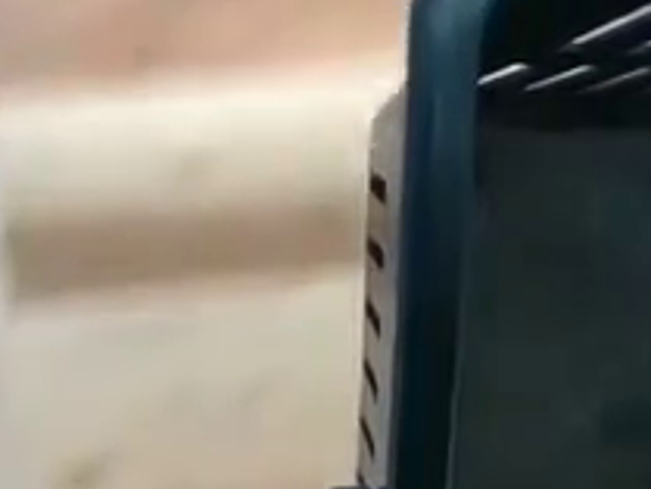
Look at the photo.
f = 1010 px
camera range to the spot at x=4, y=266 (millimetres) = 225
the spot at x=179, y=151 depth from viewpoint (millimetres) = 233
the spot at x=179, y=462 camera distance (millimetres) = 231
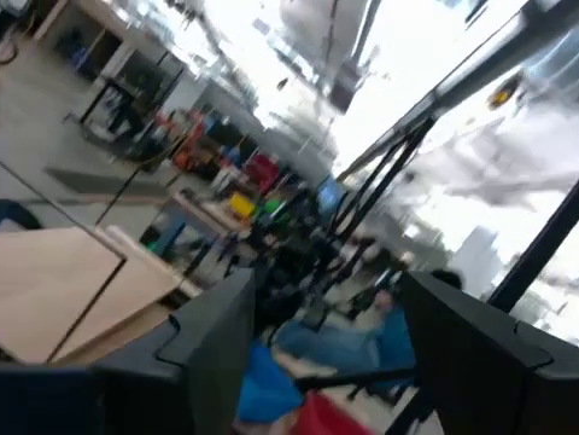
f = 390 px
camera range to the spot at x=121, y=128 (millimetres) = 4236
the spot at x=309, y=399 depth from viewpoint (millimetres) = 688
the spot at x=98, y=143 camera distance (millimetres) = 4432
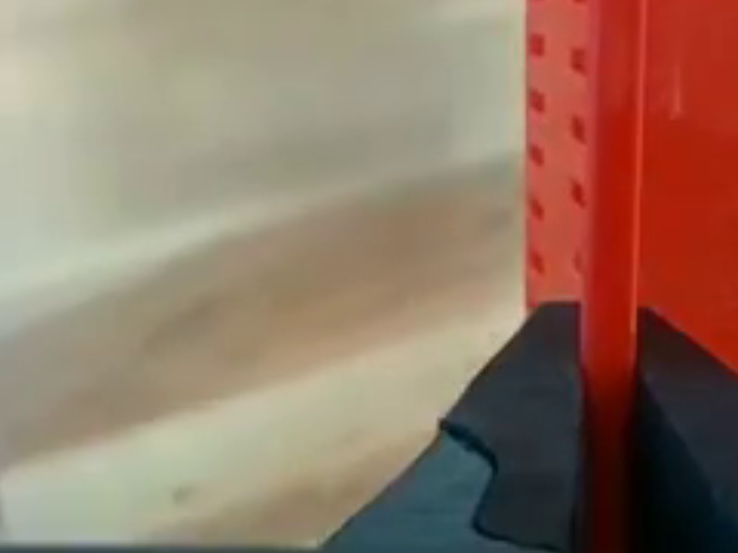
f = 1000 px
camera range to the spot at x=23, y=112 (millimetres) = 290
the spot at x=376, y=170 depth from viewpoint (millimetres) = 300
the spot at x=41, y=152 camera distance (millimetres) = 290
